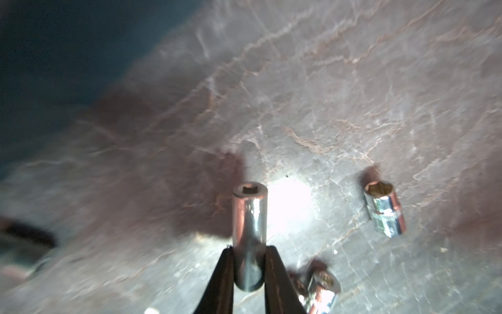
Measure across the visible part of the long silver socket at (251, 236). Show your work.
Physical size ≈ 1.5 cm
Edges: (232, 236), (265, 237)
Apparent size = sqrt((265 - 232)^2 + (237 - 236)^2) = 33 px
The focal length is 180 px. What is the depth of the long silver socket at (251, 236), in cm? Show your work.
Distance = focal length * physical size / apparent size = 180 * 1.5 / 33 = 8.2 cm
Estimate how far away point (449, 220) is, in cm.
13.3
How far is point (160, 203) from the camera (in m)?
0.096
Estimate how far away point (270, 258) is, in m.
0.076
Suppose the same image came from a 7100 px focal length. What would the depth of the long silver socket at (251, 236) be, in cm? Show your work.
Distance = focal length * physical size / apparent size = 7100 * 1.5 / 33 = 322.7 cm
